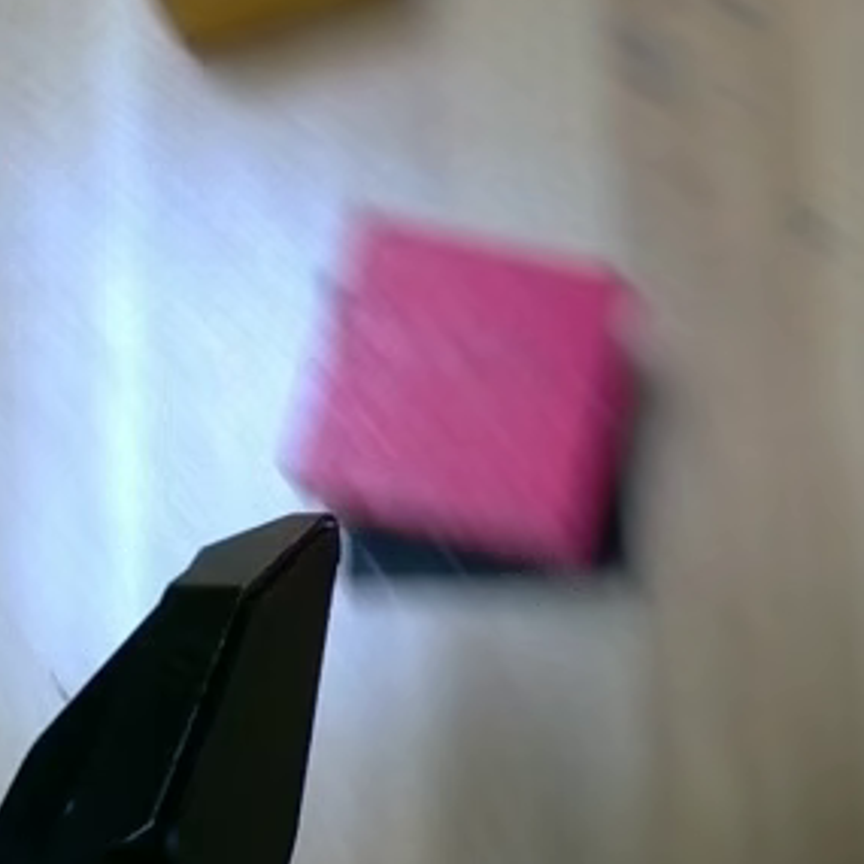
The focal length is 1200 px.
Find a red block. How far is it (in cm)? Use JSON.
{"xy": [465, 419], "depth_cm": 16.1}
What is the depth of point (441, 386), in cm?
16.1
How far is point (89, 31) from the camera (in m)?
0.21
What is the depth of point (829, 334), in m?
0.20
